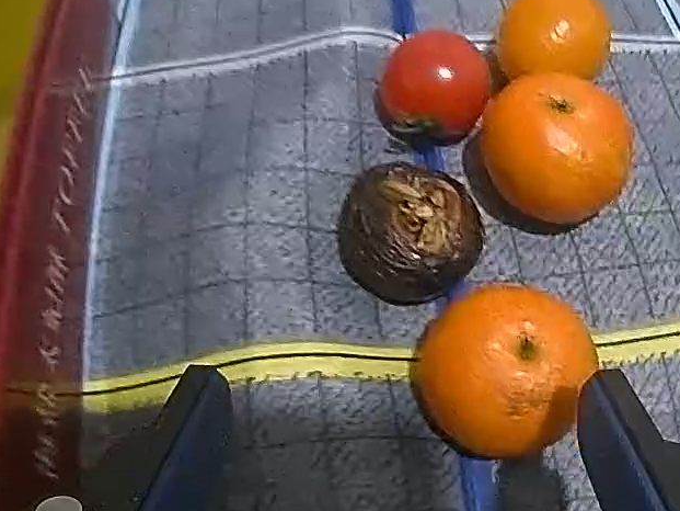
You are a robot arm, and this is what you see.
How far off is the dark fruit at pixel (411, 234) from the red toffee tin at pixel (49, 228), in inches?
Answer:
3.4
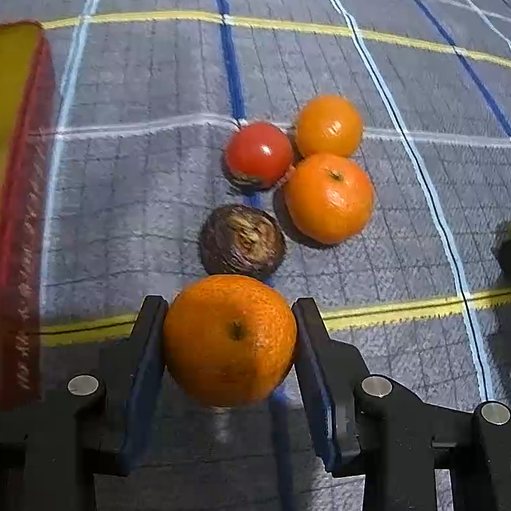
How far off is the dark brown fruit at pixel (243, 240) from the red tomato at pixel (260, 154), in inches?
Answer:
1.7
